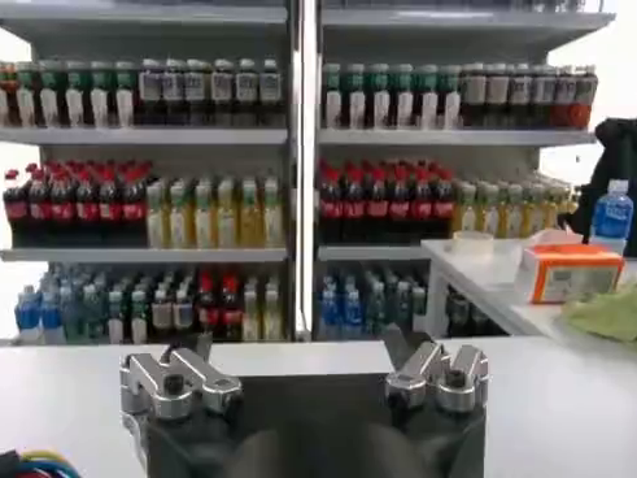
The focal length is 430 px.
What is the distance between the camera and the point at <155, 100>?
4.1 ft
How much distance separates the camera from the point at <216, 209>?
4.4 ft
Length of the straight line joining the point at <589, 56> and the point at <216, 209>?
5.2 ft
I need the actual distance from the point at <157, 281> to the point at <623, 114>, not the on-screen one.
6.5 ft
How far is the point at <623, 114> from where the picture was taken?
6.1 ft
